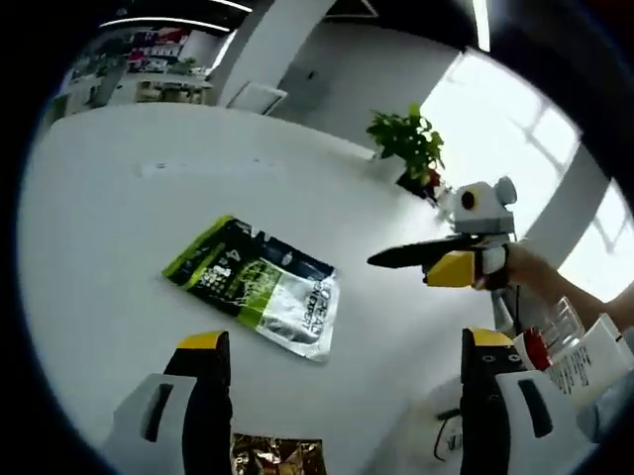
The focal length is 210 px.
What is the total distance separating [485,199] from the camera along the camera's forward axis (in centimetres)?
19.5

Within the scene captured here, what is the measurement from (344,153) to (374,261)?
78.3 centimetres

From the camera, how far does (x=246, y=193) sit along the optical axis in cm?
27.8

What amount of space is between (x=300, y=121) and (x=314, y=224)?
2.61 metres

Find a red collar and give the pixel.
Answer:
(536, 349)

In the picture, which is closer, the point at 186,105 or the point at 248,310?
the point at 248,310

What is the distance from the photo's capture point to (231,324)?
0.453 feet

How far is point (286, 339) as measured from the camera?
0.15 metres

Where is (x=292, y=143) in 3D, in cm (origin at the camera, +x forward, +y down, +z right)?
(61.4, -31.9, -14.3)

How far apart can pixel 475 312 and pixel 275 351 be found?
427 mm

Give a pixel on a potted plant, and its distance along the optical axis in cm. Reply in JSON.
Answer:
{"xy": [406, 143], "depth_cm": 73.8}

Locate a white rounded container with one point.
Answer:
[436,445]

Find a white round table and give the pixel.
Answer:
[99, 198]

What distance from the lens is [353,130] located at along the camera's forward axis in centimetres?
217.8

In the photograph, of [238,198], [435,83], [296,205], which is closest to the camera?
[238,198]

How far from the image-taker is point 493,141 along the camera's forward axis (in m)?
1.56

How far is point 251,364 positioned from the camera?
0.403 feet

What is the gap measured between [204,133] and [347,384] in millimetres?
543

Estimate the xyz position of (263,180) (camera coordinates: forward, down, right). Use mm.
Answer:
(330, -106, -126)

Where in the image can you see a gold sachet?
(277, 457)

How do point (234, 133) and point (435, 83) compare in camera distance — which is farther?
point (435, 83)

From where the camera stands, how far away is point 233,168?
0.31 meters
